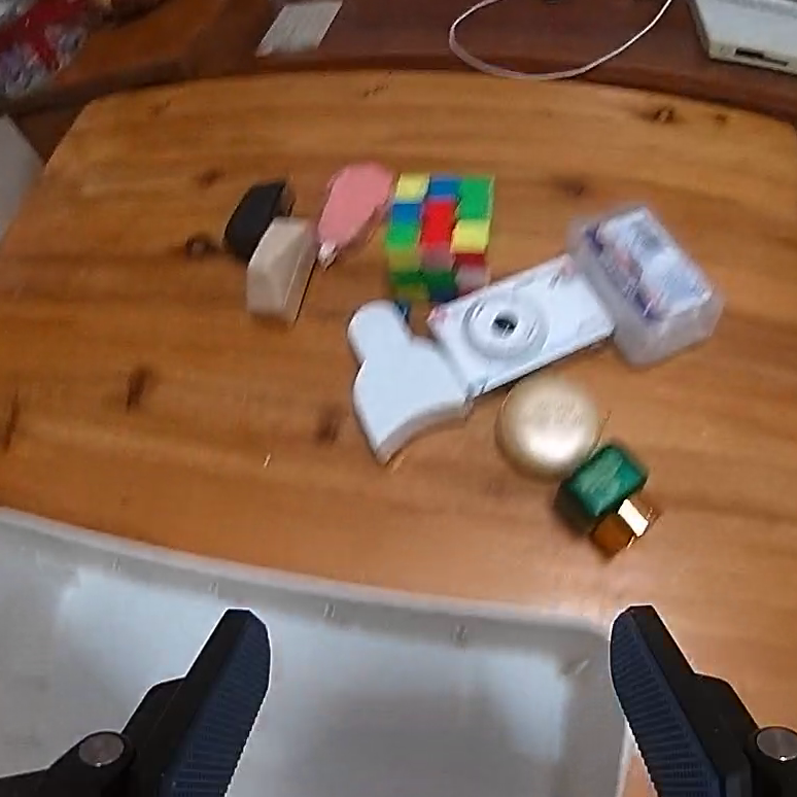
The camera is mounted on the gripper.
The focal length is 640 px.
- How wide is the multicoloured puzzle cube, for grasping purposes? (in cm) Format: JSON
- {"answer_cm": 5.3}
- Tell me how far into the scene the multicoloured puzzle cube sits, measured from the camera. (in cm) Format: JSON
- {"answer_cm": 31.4}
